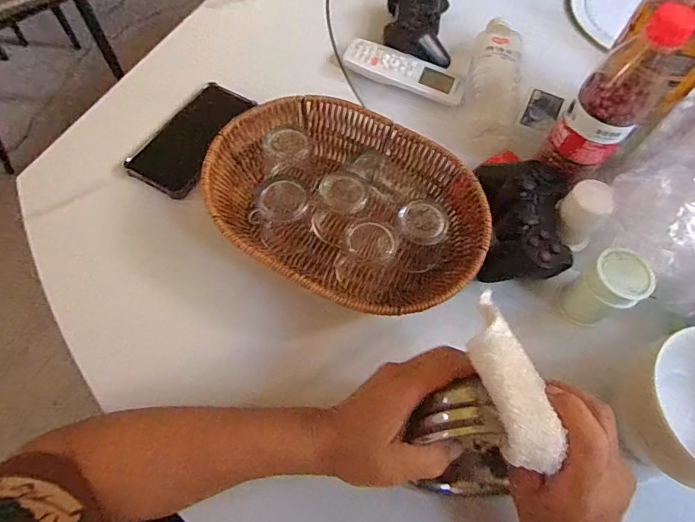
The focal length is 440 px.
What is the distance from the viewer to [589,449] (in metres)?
0.25

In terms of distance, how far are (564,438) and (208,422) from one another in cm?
23.6

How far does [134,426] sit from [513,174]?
1.338 ft

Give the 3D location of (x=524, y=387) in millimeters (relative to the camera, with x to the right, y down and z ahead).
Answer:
(98, 71, 243)

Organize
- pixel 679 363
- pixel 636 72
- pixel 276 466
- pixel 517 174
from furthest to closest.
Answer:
pixel 517 174 → pixel 636 72 → pixel 679 363 → pixel 276 466

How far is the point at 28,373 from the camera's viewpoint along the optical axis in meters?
0.35

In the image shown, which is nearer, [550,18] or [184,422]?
[184,422]

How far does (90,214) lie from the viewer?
457 millimetres

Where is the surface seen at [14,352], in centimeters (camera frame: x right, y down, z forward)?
(-26.6, 7.3, 34.8)

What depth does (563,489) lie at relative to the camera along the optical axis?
0.852 feet

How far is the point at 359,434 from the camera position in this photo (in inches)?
11.31

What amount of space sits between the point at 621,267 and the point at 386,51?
38.6 centimetres

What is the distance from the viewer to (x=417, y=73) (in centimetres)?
55.8

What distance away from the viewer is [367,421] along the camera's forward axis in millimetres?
290

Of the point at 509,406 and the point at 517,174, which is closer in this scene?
the point at 509,406

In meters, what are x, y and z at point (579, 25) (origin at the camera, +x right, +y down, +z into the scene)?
(0.344, -0.349, 0.646)

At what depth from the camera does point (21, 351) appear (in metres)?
0.35

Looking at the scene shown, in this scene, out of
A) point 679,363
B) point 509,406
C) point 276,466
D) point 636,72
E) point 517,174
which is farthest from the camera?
point 517,174

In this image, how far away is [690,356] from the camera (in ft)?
1.11

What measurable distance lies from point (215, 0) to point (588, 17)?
546mm

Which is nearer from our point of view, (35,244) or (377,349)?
(377,349)

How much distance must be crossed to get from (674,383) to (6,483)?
469 mm

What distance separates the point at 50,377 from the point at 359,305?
27.1cm
